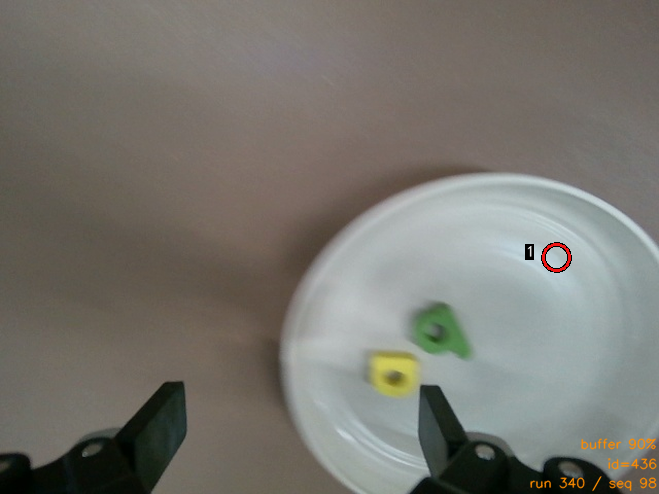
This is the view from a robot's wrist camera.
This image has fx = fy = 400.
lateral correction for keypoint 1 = right
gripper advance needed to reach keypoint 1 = 44 millimetres
